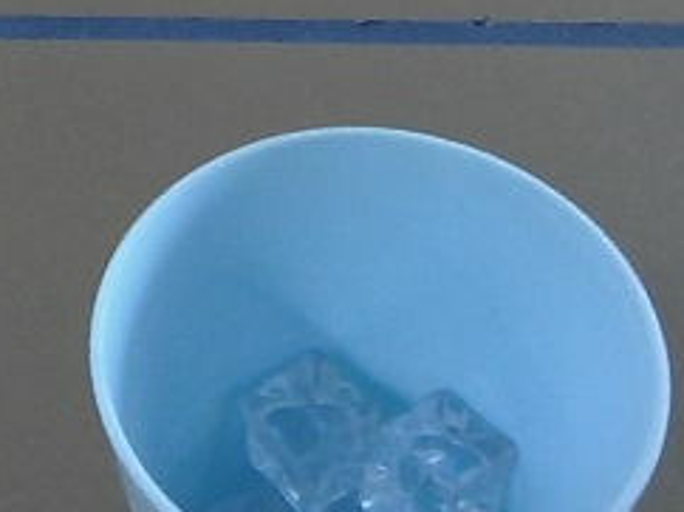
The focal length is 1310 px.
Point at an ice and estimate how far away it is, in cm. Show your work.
Position in the image: (439, 462)
Endpoints: (377, 442), (504, 498)
Span in pixels = sqrt((504 - 377)^2 + (498 - 442)^2) = 139 px
Real span: about 2.2 cm
Depth = focal length * real span / span in pixels = 1310 * 2.2 / 139 = 20.7 cm
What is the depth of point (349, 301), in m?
0.220
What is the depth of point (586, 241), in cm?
18.7
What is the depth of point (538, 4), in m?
0.361
